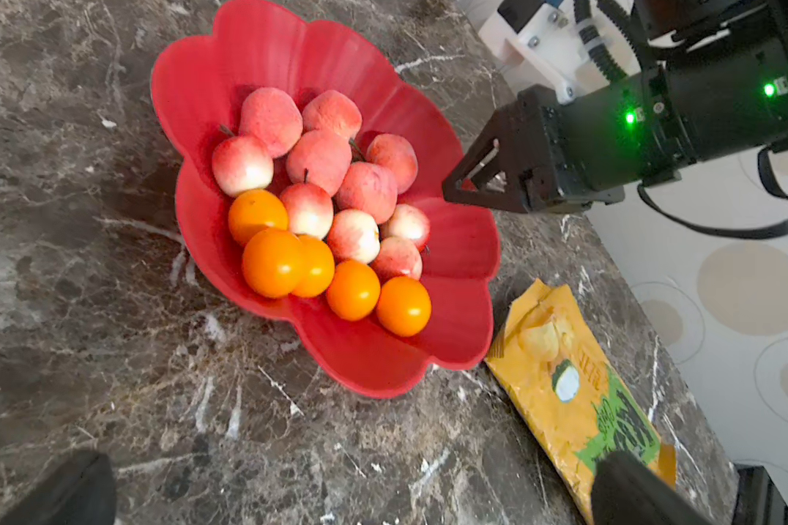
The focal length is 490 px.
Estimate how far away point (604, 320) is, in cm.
52.1
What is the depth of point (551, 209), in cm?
29.6
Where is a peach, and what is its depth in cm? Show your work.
Pixel: (272, 121)
Opposite edges: (245, 99), (297, 139)
Size in the image = √((297 − 245)² + (139 − 99)²) = 66 px
True size ≈ 4.0 cm
Depth = focal length × true size ÷ size in the image = 490 × 4.0 ÷ 66 = 29.7 cm
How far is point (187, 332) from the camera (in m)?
0.247
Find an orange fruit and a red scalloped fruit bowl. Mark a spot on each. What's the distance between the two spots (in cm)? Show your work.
Orange fruit: at (404, 302), depth ≈ 29.6 cm
Red scalloped fruit bowl: at (263, 48), depth ≈ 32.9 cm
Offset in the image plane ≈ 17.7 cm
Depth offset = 32.9 − 29.6 = 3.3 cm
Total distance = √(offset in the image plane² + depth offset²) = √(17.7² + 3.3²) = 18.0 cm
